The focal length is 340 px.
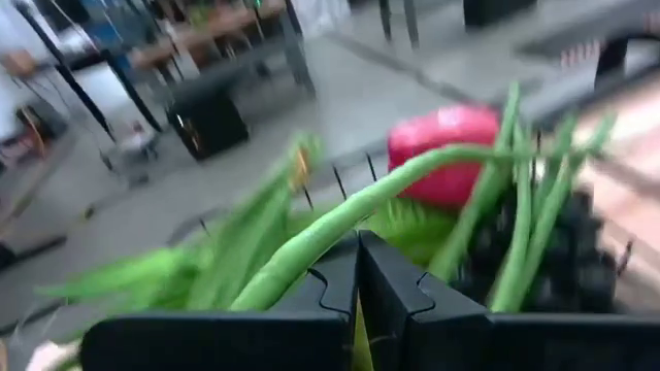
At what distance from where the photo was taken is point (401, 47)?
3.545 metres

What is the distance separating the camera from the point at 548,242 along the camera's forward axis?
0.650 ft

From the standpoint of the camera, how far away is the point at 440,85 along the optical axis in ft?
8.690

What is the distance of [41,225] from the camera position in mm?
2777

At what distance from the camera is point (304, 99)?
3242 millimetres

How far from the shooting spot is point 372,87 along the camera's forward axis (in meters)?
3.003

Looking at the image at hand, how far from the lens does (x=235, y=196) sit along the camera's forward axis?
7.400 feet

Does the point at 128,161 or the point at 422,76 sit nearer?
the point at 422,76

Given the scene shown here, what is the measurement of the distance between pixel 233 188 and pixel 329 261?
2.374 metres

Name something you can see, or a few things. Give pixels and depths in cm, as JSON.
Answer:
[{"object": "pepper", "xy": [447, 183], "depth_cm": 22.4}, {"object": "beans", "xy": [340, 223], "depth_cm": 10.0}]

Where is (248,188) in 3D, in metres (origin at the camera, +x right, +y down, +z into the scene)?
(-0.578, -0.001, 2.295)

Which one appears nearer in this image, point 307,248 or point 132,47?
point 307,248

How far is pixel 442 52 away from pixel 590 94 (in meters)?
3.019

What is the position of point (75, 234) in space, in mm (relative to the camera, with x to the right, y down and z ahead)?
(-1923, 348, 2478)

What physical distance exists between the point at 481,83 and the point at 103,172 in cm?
354.5

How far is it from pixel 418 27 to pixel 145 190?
338.4 centimetres

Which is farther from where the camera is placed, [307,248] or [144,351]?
[307,248]

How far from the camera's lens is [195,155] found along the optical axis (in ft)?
9.292
